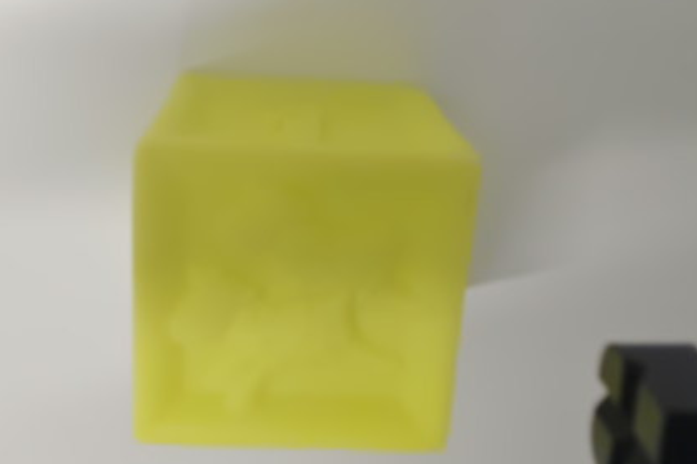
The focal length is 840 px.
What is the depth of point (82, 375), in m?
0.20
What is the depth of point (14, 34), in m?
0.18
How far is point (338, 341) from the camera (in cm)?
14.1
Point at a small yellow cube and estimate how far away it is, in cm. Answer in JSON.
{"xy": [306, 207], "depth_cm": 13.5}
